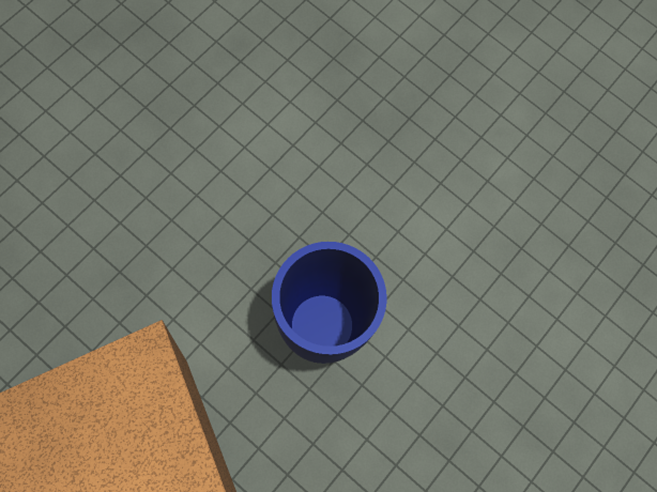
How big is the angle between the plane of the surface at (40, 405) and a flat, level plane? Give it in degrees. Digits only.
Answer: 26
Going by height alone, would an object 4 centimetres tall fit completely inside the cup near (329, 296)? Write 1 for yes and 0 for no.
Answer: 1
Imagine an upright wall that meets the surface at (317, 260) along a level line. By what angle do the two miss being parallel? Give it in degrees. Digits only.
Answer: 1
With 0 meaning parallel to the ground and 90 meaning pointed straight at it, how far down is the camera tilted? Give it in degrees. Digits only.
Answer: 73
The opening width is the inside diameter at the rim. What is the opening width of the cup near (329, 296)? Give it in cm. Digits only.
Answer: 4
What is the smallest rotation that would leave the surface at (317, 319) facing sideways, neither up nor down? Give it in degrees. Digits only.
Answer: 90
